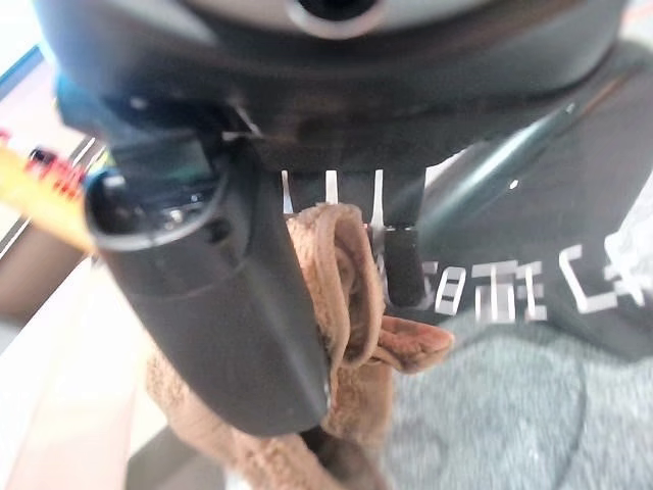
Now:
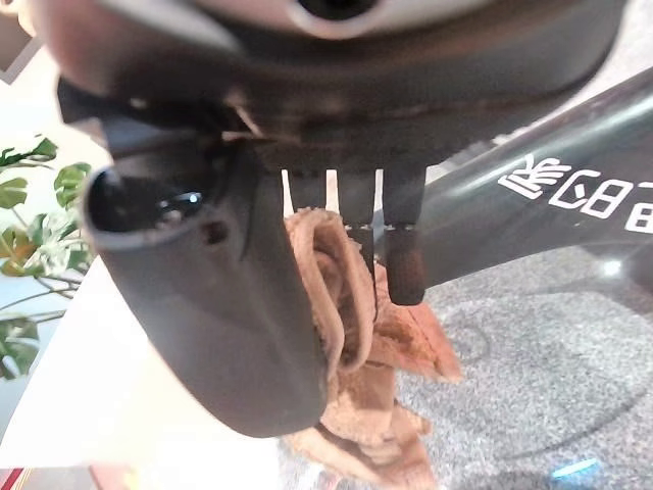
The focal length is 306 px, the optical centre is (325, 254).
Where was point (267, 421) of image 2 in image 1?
on the gripper
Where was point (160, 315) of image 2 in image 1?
on the gripper
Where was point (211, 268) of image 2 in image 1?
on the gripper
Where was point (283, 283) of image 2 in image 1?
on the gripper
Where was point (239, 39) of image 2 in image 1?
on the gripper
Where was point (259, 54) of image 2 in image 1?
on the gripper
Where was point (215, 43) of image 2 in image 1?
on the gripper
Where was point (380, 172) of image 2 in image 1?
on the gripper
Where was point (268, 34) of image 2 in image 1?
on the gripper
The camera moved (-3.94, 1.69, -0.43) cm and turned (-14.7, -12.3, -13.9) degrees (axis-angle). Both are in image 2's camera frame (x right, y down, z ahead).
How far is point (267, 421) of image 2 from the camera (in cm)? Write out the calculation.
Match in image 1: it moves with the camera, so can't triangulate
Depth: about 7.9 cm
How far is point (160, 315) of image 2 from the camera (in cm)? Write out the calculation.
Match in image 1: it moves with the camera, so can't triangulate
Depth: about 5.8 cm
